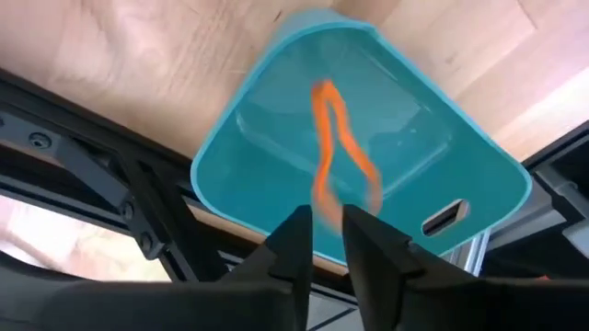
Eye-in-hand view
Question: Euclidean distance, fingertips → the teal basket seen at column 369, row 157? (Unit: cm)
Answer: 10.4 centimeters

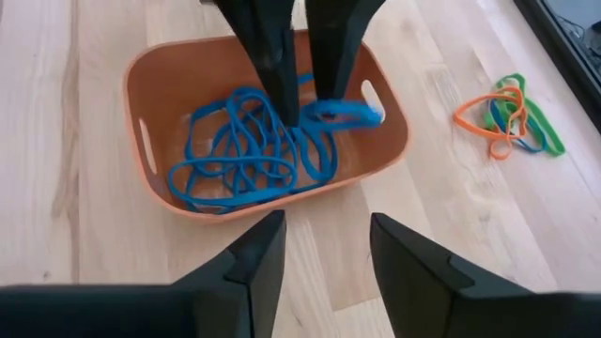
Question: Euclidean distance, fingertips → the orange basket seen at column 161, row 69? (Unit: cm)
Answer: 13.8 centimeters

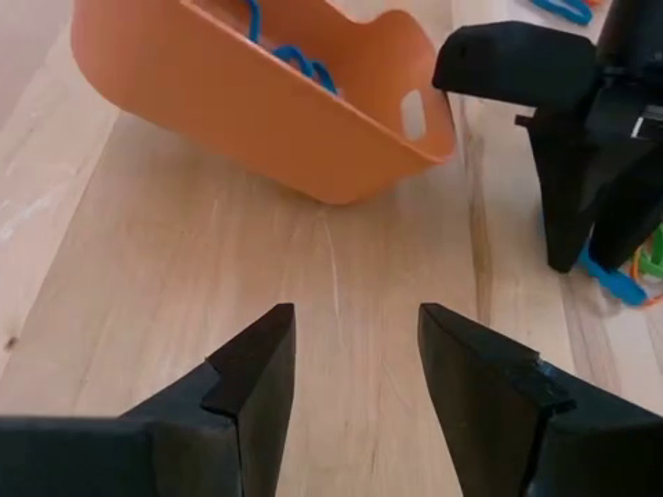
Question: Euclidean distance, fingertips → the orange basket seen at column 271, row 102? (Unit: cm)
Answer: 8.9 centimeters

